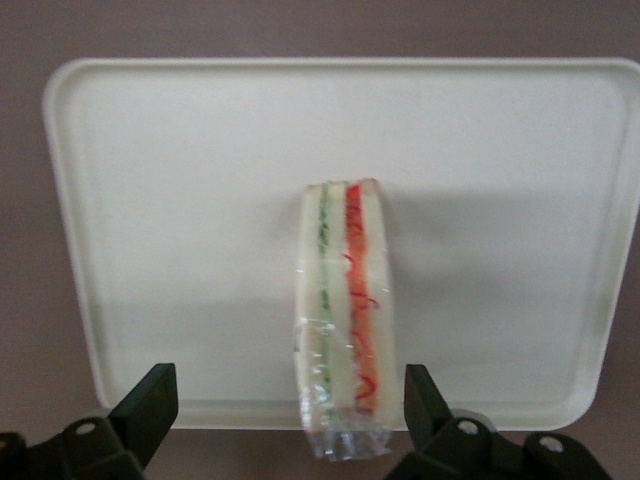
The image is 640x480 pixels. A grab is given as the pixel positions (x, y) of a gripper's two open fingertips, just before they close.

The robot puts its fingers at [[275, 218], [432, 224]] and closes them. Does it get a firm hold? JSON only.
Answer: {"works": false, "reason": "slips"}

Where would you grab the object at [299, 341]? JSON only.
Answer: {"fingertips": [[276, 326], [411, 322]]}

